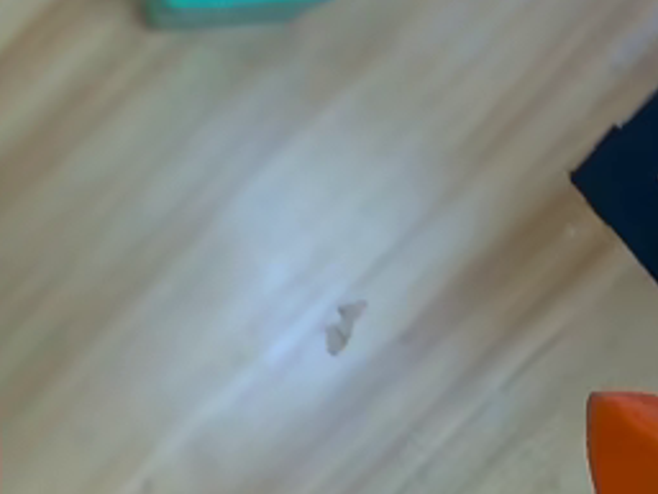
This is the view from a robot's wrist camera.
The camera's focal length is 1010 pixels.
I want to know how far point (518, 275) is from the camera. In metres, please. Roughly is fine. 0.30 m
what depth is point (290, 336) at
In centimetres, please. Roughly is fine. 28 cm
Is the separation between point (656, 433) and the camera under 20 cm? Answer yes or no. yes
